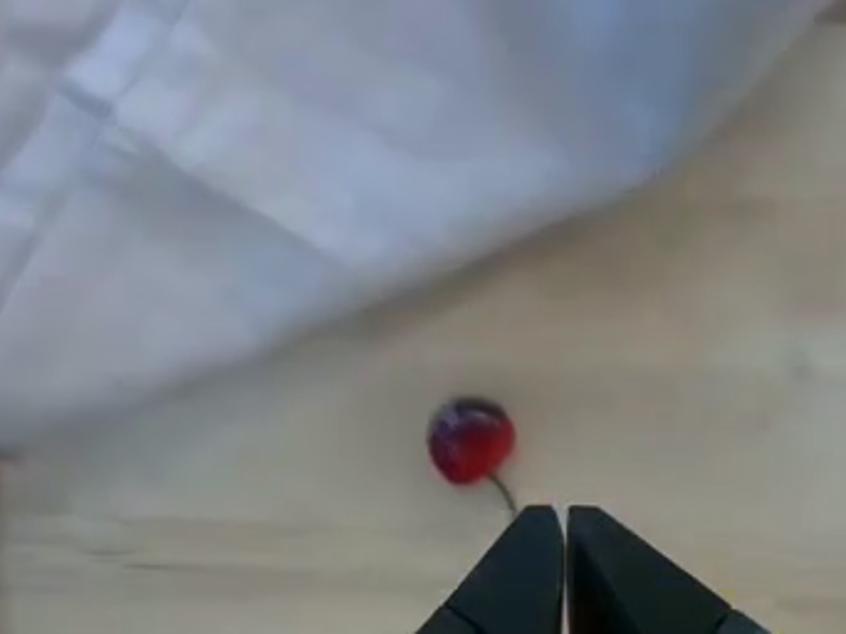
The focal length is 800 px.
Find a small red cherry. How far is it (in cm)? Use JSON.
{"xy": [471, 439], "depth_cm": 20.6}
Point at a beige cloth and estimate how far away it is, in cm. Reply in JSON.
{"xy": [275, 157], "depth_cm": 19.5}
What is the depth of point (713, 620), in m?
0.073
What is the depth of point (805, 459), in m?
0.222
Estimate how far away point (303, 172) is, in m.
0.196
